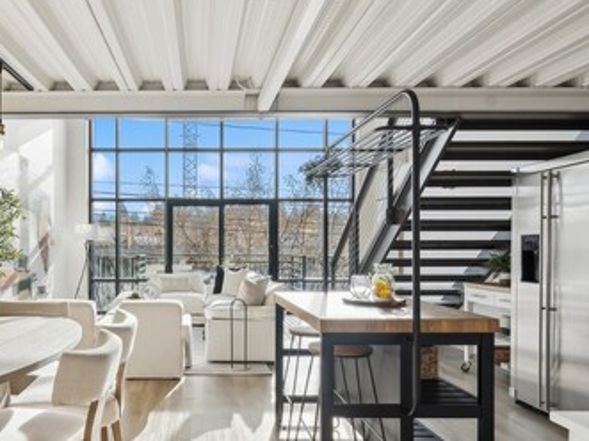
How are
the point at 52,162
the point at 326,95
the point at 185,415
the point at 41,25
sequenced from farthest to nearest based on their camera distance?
the point at 52,162 > the point at 326,95 > the point at 185,415 > the point at 41,25

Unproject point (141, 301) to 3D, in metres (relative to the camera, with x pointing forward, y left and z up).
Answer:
(4.84, 1.48, -0.78)

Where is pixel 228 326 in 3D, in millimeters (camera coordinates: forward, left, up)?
(5579, 730, -1144)

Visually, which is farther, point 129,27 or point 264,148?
point 264,148

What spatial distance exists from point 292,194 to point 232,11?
6.77m

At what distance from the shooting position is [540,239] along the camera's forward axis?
14.4 feet

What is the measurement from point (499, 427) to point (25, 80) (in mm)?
4269

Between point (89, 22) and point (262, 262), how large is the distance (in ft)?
22.3

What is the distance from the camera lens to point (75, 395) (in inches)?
70.3

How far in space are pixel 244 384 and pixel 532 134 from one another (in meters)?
3.63

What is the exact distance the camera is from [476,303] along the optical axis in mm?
5704

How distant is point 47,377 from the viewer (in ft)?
9.25

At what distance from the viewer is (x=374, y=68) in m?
4.04

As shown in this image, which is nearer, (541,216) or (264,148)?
(541,216)

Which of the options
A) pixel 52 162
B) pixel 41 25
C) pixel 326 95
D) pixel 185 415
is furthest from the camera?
pixel 52 162

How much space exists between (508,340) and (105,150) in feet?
23.9

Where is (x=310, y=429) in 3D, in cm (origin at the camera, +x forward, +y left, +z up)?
(367, -9, -146)

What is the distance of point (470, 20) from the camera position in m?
3.33

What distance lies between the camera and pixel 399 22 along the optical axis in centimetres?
331

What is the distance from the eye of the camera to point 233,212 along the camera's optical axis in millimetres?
9494

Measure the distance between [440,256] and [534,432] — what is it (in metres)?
2.63

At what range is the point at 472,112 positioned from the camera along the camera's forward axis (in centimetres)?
466

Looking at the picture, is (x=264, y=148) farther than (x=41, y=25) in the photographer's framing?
Yes
